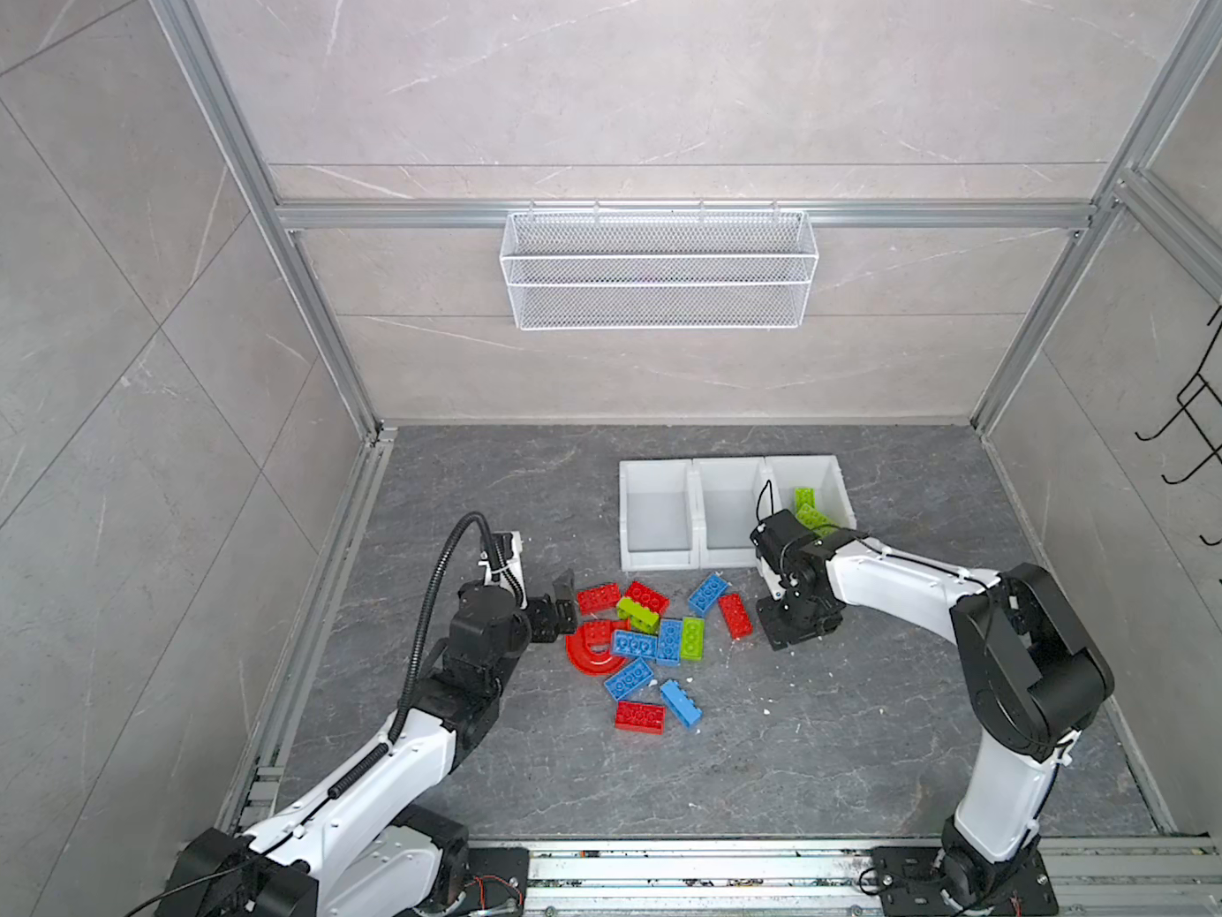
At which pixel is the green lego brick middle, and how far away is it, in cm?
(694, 630), 95.9 cm
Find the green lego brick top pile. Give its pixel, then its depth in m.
(642, 617), 0.946 m
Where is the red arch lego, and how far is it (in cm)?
(591, 649), 92.9 cm
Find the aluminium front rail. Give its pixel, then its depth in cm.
(1105, 885), 76.6 cm
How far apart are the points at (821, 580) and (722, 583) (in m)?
0.29
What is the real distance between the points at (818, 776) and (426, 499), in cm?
75.7
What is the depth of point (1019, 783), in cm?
55.9
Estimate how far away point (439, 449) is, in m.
1.20
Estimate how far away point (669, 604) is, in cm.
98.5
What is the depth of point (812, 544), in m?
0.73
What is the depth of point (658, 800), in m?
0.81
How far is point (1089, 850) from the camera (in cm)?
78.7
